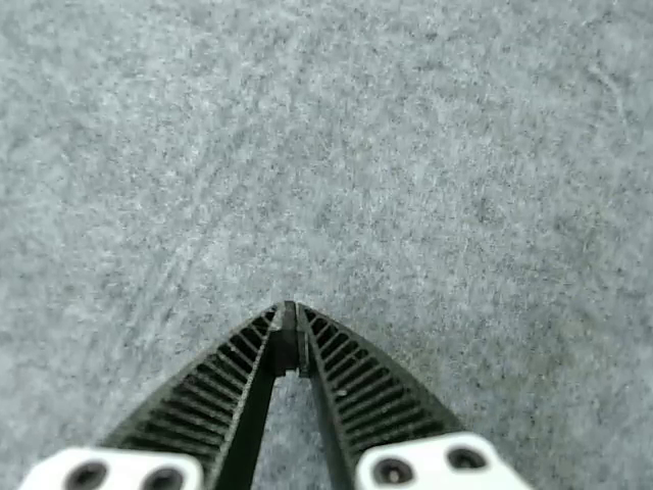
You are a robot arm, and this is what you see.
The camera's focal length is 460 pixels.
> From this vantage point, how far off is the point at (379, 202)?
About 15.5cm
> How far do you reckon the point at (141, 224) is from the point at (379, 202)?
About 7.9cm
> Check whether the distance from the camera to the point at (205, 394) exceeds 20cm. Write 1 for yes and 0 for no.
0
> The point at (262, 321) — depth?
About 12.0cm
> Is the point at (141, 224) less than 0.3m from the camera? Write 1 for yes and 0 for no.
1
